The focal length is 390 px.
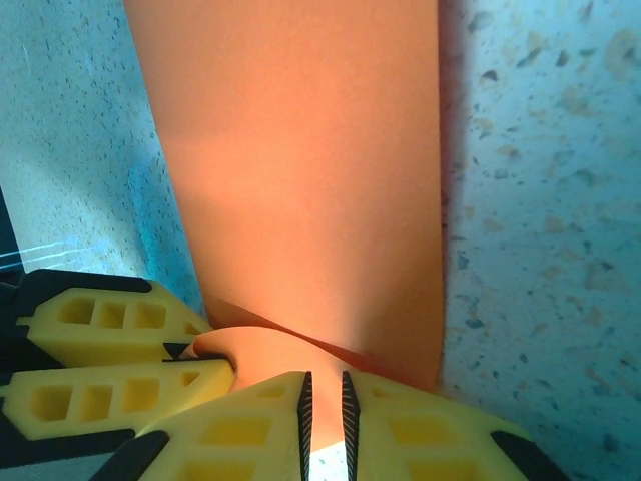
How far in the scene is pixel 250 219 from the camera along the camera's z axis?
0.368 ft

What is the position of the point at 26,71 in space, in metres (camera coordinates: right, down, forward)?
(-0.205, -0.120, 0.269)

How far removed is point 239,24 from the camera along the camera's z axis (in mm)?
93

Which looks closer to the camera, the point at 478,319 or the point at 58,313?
the point at 478,319

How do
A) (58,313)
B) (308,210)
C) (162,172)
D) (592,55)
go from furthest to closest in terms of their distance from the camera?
(162,172) → (58,313) → (308,210) → (592,55)

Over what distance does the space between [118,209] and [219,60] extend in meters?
0.129

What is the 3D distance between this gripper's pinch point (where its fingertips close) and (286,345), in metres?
0.025

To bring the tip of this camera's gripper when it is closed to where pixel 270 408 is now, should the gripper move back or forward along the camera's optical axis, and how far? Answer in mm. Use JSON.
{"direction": "back", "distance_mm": 23}

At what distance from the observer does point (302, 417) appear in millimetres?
83

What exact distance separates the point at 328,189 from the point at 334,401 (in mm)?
57

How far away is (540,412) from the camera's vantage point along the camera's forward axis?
0.223 ft

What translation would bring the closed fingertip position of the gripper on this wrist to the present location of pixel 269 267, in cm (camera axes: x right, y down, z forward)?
(-1.6, -2.8, 1.9)

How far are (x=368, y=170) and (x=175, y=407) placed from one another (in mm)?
93

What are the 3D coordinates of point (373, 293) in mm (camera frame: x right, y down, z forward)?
(11, 11, 87)

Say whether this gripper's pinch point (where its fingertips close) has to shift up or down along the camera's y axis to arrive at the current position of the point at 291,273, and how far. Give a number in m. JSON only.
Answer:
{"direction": "up", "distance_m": 0.027}

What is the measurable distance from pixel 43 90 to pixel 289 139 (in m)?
0.244

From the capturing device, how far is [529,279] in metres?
0.064

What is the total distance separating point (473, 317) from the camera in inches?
2.86

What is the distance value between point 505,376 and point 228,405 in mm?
51

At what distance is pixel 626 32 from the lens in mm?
48

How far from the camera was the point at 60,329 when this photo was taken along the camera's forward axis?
4.83 inches

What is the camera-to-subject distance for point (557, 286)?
0.200ft

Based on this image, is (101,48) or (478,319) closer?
(478,319)

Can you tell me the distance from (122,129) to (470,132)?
15.7 centimetres

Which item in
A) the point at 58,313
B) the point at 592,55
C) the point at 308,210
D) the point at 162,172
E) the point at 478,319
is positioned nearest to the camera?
the point at 592,55

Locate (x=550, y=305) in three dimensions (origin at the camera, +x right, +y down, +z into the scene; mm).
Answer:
(37, 10, 62)
